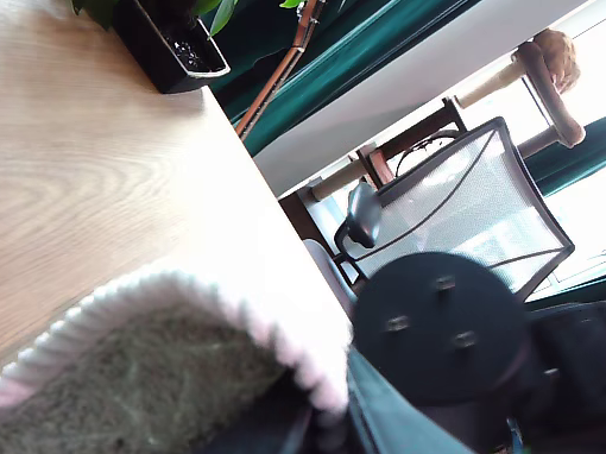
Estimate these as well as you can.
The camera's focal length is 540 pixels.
Measured point to point, the plant pot at pixel (165, 44) and the corded hem at pixel (327, 426) are 53.4 cm apart.
Relative to the camera, the plant pot at pixel (165, 44) sits at a depth of 56.1 cm.
Relative to the camera, pixel (458, 118) is deeper than pixel (187, 130) by 133.9 cm.
Given pixel (492, 370) and the corded hem at pixel (327, 426), the farther one from the lens is pixel (492, 370).
Measured from the camera, pixel (500, 81) is 205.3 cm away.
The depth of pixel (43, 42) is 47.0 cm.
